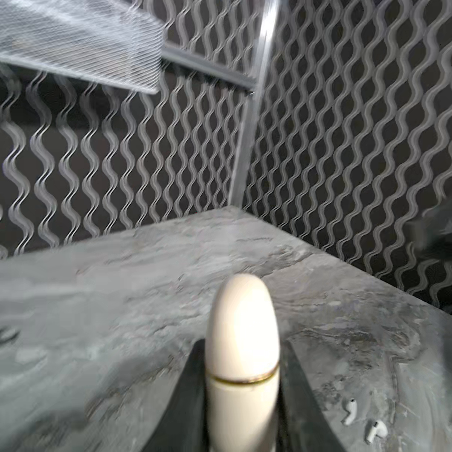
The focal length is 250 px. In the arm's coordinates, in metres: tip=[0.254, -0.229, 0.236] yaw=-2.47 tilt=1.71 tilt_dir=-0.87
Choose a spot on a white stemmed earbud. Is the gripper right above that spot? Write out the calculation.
White stemmed earbud: pixel (351, 405)
Spot straight below the gripper: (244, 357)
Gap right in the image ≈ 0.190 m
Gap up in the image ≈ 0.166 m, ignoring height (the point only appears below the landing spot because of the viewpoint)
Image right, in the arm's axes = (cos(yaw), sin(yaw)) = (cos(-2.47), sin(-2.47)) = (-0.783, -0.622)
Image up, in the arm's axes = (-sin(yaw), cos(yaw)) = (0.622, -0.783)
Move = gap right × image right + gap up × image up = 0.190 × (-0.783, -0.622) + 0.166 × (0.622, -0.783) = (-0.046, -0.248) m
Target = tip + move = (0.254, -0.229) + (-0.046, -0.248) = (0.208, -0.477) m
Distance to move = √((-0.046)² + (-0.248)²) = 0.252 m
Lined up (within 0.02 m)? 0.252 ≥ 0.02, so no
